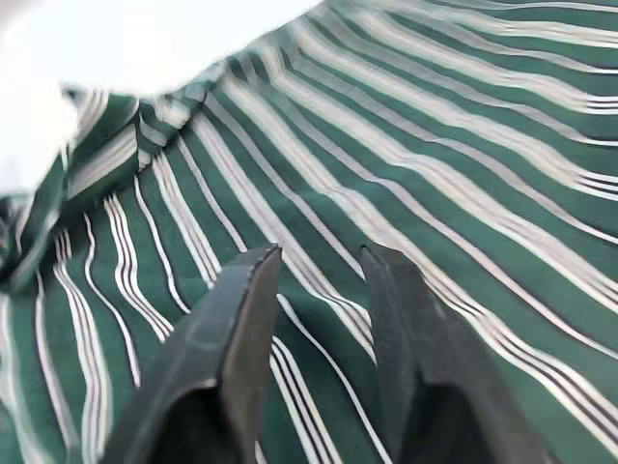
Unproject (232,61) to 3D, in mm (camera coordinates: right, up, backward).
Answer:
(-61, 146, -230)

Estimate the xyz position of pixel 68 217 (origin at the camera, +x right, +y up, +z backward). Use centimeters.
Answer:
(-15.0, 1.9, -18.1)

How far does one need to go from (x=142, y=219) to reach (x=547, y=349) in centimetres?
20.2

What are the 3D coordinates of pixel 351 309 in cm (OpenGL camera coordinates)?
(1.6, -2.4, -11.6)

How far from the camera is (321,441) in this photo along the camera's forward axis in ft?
0.322

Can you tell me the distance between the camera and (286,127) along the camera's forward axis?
18.6 centimetres

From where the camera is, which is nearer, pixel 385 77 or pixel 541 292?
pixel 541 292

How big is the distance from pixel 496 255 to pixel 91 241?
21.3 cm

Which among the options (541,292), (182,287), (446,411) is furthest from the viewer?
(182,287)

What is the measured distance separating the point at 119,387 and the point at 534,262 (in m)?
0.172

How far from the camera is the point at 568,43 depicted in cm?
15.2

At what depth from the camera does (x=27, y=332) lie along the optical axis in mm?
149

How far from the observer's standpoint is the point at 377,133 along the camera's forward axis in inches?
6.41

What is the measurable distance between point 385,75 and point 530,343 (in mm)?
168

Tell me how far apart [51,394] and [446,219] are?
188 mm

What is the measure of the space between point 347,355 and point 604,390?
3.12 inches

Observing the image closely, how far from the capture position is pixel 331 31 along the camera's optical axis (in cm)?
22.1

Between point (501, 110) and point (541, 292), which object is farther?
point (501, 110)

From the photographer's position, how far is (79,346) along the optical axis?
0.137m

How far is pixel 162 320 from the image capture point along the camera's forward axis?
0.135 metres

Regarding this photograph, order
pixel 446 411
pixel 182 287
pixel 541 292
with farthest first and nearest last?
1. pixel 182 287
2. pixel 541 292
3. pixel 446 411

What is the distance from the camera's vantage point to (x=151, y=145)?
20.0 cm
